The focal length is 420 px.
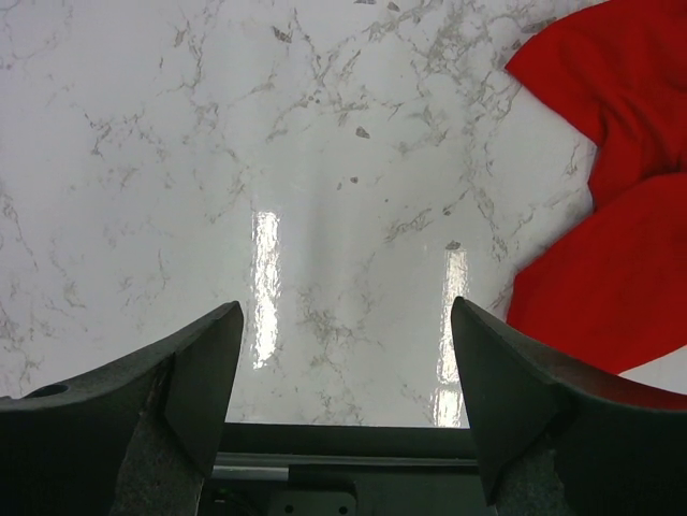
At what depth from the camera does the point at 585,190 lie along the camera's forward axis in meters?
0.308

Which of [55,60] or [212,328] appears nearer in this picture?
[212,328]

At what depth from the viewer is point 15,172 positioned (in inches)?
11.55

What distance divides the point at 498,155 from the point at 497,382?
0.238 metres

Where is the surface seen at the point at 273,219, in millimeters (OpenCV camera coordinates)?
(-55, -29, 302)

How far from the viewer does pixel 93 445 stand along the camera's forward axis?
0.207 ft

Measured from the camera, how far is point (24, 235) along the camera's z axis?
11.70 inches

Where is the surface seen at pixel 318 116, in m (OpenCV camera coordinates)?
(-0.022, -0.101, 0.297)

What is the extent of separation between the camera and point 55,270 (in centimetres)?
30.0

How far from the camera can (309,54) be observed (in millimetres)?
294

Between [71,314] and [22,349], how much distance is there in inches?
1.78

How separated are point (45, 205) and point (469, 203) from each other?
0.998 feet

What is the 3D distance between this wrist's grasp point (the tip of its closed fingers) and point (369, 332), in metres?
0.167

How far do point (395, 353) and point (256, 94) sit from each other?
0.696 feet

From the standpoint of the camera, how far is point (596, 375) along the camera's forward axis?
0.271ft

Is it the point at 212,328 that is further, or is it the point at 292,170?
the point at 292,170

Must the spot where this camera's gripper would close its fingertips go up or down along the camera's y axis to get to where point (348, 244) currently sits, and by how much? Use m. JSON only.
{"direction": "up", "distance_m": 0.030}

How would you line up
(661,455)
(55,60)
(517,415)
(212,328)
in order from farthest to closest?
(55,60) > (212,328) > (517,415) > (661,455)

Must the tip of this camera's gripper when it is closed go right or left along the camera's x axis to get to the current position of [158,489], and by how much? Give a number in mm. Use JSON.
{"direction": "left", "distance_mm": 37}

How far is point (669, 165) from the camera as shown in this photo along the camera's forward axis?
0.953ft

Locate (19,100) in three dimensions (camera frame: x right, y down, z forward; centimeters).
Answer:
(-23.0, -11.1, 29.0)

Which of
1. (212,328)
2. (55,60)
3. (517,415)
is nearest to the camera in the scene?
(517,415)

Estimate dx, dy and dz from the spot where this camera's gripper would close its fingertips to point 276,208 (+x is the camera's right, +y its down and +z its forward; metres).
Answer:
(-0.051, -0.056, 0.152)

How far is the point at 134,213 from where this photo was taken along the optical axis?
299mm

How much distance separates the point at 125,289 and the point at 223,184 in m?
0.105

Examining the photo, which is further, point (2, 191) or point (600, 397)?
point (2, 191)

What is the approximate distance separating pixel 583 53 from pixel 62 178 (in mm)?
376
